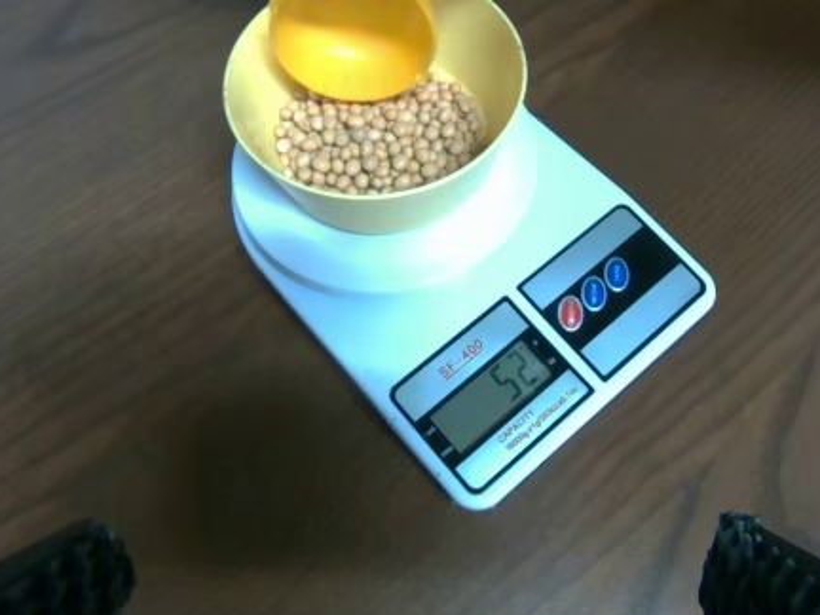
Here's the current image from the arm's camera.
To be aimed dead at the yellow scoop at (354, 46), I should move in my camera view up.
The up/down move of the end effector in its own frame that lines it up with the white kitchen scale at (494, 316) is 3.4 cm down.
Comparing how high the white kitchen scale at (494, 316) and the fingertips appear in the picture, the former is higher.
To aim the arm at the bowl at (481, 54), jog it 2.6 cm to the right and 6.7 cm up.
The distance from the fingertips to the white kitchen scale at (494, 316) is 17.9 cm.
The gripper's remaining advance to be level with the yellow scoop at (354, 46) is 21.4 cm.
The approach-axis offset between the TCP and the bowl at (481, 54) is 22.2 cm.
